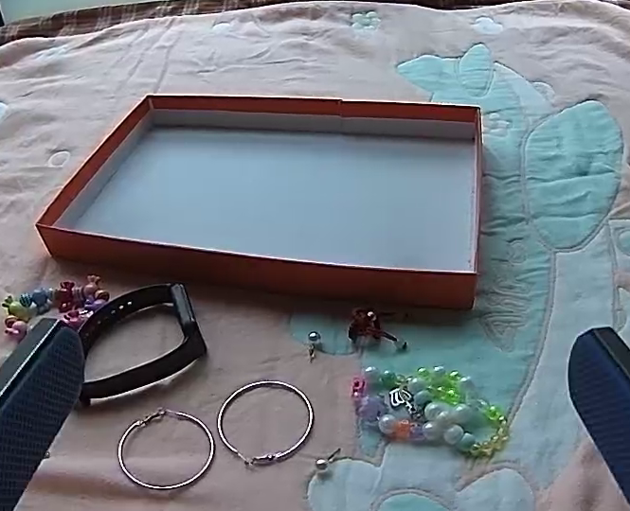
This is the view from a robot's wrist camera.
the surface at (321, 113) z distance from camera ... 19 inches
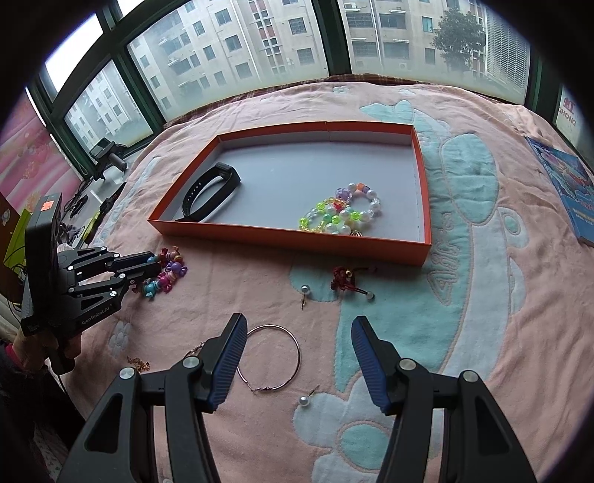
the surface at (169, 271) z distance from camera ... 8 inches
